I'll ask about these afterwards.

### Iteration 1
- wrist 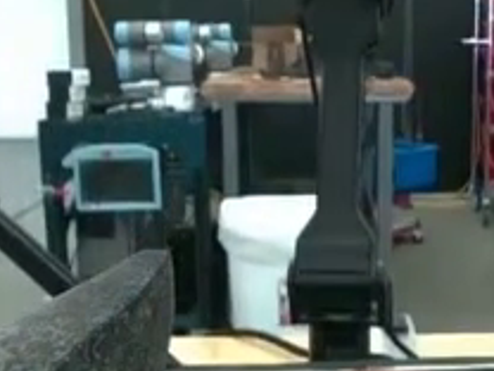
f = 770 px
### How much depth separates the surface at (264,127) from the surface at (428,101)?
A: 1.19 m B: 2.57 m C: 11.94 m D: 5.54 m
A


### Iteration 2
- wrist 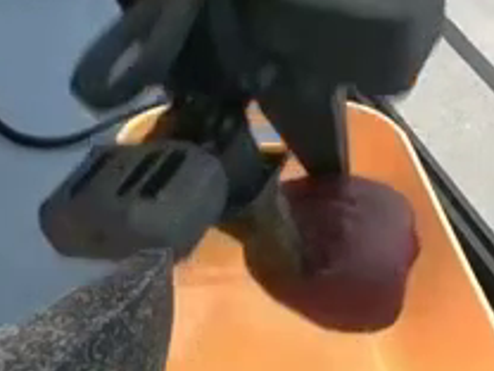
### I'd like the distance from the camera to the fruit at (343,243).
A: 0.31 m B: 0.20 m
A

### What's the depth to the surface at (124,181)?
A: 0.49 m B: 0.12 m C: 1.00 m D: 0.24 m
D

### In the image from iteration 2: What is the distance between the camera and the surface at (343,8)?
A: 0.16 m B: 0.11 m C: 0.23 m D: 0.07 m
C

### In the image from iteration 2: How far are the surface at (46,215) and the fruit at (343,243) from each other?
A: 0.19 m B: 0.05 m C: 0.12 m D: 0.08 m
C

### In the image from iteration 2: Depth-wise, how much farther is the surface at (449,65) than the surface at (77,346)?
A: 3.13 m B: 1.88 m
B

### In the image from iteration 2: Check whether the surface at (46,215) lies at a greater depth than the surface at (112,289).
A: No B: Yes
B

